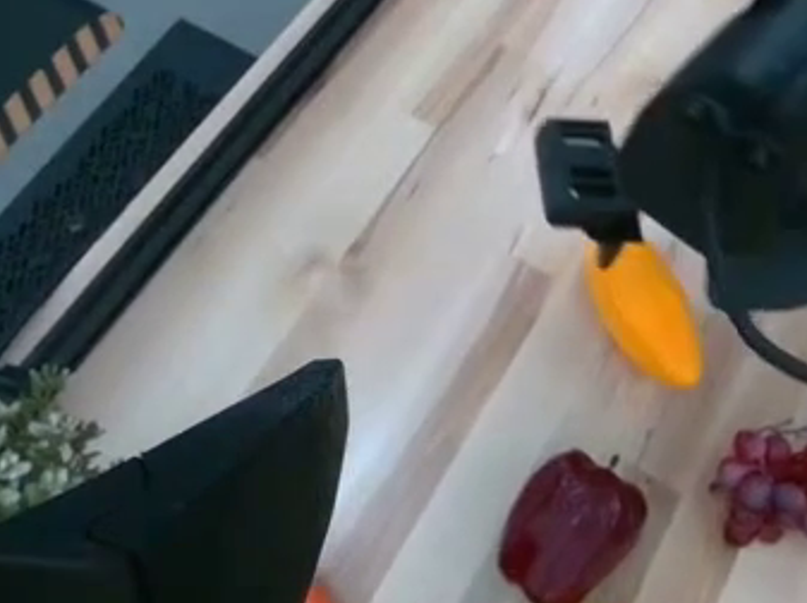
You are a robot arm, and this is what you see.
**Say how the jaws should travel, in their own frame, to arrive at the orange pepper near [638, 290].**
2.5 inches to the right, then 4.9 inches down, then 13.6 inches forward

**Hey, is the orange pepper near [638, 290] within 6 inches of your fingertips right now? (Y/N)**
N

